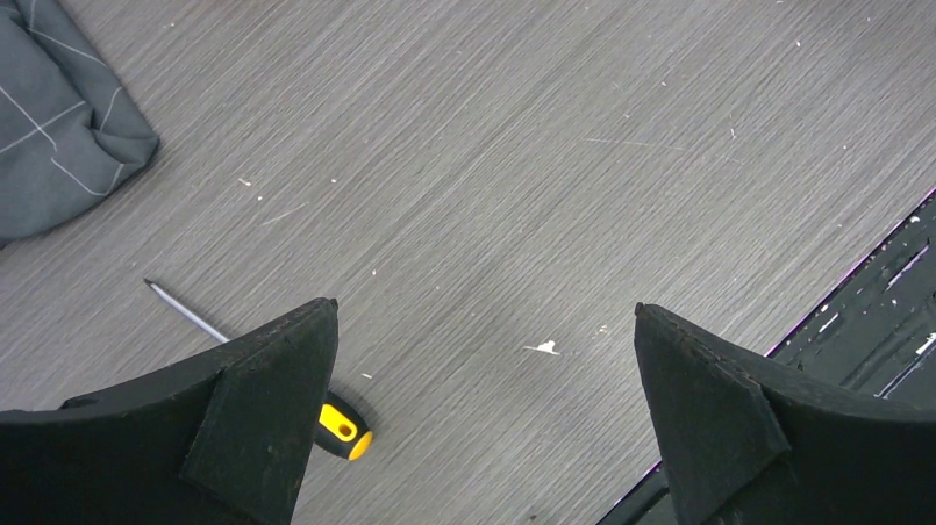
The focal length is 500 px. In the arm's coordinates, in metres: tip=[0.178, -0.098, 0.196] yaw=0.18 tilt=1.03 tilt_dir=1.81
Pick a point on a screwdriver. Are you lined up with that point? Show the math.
Screwdriver: pixel (343, 434)
Going straight down, the gripper lands at: (514, 320)
Error right in the image ≈ -0.103 m
Error up in the image ≈ -0.070 m
Image right, in the arm's axes = (cos(yaw), sin(yaw)) = (cos(0.18), sin(0.18)) = (0.984, 0.179)
Image up, in the arm's axes = (-sin(yaw), cos(yaw)) = (-0.179, 0.984)
Move = error right × image right + error up × image up = -0.103 × (0.984, 0.179) + (-0.070) × (-0.179, 0.984) = (-0.089, -0.087) m
Target = tip + move = (0.178, -0.098) + (-0.089, -0.087) = (0.089, -0.185) m
Length of the move = √((-0.089)² + (-0.087)²) = 0.124 m
Lined up (within 0.02 m)? 0.124 ≥ 0.02, so no
